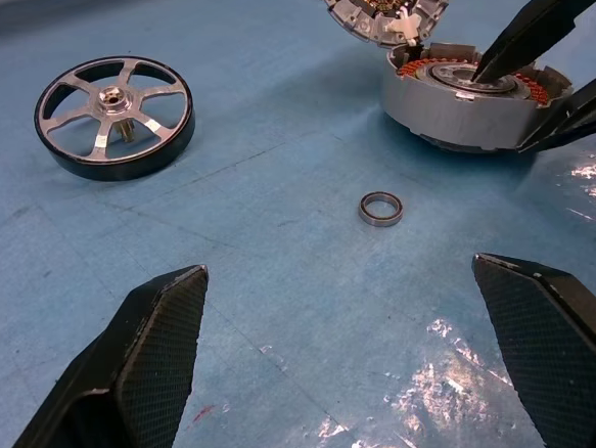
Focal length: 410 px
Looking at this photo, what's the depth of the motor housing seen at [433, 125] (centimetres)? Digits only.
19.6
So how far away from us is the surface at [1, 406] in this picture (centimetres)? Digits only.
13.8
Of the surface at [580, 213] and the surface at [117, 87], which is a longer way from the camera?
surface at [117, 87]
